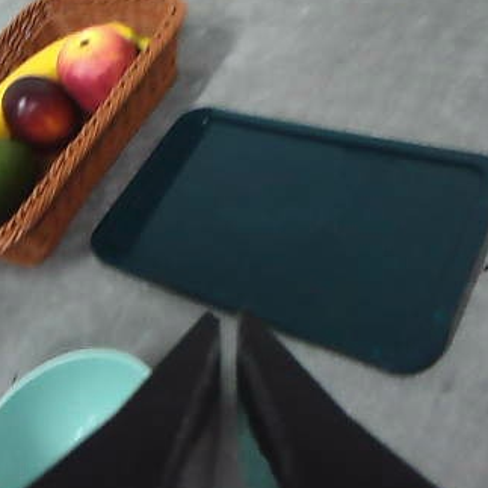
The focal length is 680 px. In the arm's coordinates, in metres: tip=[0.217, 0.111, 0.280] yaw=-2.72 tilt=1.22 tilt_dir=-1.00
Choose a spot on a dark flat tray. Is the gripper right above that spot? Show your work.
Dark flat tray: pixel (313, 233)
Where the gripper would land: below the picture
Offset right in the picture ≈ -0.029 m
Offset up in the picture ≈ 0.236 m
Picture right, in the arm's axes = (cos(yaw), sin(yaw)) = (cos(-2.72), sin(-2.72)) = (-0.912, -0.409)
Picture up, in the arm's axes = (-sin(yaw), cos(yaw)) = (0.409, -0.912)
Move = offset right × picture right + offset up × picture up = -0.029 × (-0.912, -0.409) + 0.236 × (0.409, -0.912) = (0.123, -0.203) m
Goal = tip + move = (0.217, 0.111) + (0.123, -0.203) = (0.340, -0.092) m
Distance to move = √(0.123² + (-0.203)²) = 0.237 m
Lined up (within 0.02 m)? 0.237 ≥ 0.02, so no
